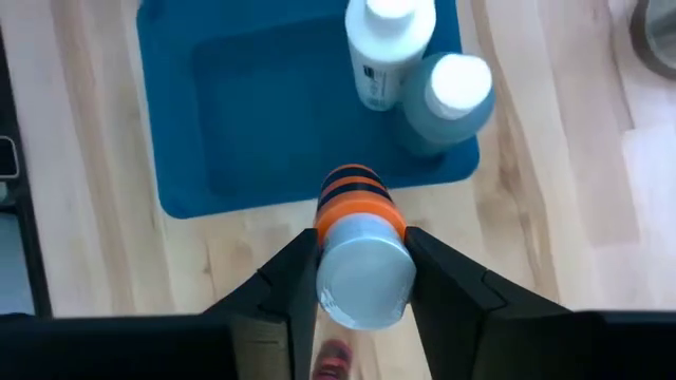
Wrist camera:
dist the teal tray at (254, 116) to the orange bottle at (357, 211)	25.8cm
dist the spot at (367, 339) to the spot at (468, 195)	16.6cm
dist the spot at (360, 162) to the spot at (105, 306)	30.7cm
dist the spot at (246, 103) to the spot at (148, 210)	15.0cm
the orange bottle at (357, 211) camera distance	10.7cm
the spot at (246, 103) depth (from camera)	33.9cm
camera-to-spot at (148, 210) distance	35.2cm
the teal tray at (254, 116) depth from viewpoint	33.8cm
